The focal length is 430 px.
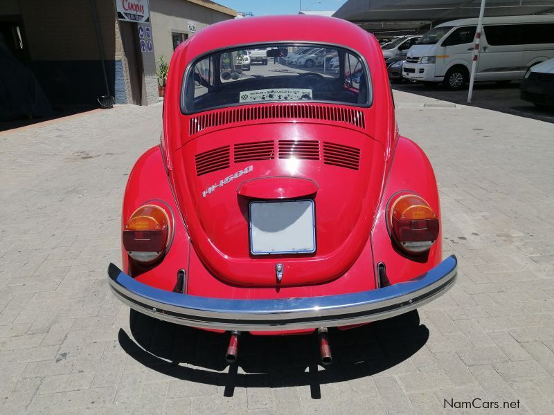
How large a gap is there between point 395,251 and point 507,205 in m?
3.21

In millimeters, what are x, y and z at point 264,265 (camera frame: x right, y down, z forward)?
(-69, 310, 2297)

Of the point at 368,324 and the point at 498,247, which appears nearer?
the point at 368,324

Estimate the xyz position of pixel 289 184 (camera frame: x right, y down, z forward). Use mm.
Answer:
(65, -124, 2297)

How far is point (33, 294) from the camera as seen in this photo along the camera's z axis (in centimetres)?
335

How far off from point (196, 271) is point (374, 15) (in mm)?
30106

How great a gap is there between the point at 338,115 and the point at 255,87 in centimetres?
88

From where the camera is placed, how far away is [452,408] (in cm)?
224

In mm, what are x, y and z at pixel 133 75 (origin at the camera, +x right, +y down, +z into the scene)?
(-4473, -4148, 13398)

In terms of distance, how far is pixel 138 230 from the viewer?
7.77ft

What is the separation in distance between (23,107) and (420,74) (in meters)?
12.8

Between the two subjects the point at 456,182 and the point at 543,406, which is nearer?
the point at 543,406

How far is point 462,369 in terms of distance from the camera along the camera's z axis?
8.16 ft

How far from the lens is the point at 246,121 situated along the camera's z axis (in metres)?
2.72

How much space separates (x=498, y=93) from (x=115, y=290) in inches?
616

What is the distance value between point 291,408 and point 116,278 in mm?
1178

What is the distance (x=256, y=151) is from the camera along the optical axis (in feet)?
8.29

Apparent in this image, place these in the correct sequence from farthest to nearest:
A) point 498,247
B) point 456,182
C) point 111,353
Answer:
point 456,182
point 498,247
point 111,353

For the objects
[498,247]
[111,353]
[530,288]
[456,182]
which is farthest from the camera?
[456,182]

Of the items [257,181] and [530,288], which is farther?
[530,288]

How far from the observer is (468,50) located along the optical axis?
14.6 metres

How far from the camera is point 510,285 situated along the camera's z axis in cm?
331

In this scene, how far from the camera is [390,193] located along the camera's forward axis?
8.41 feet
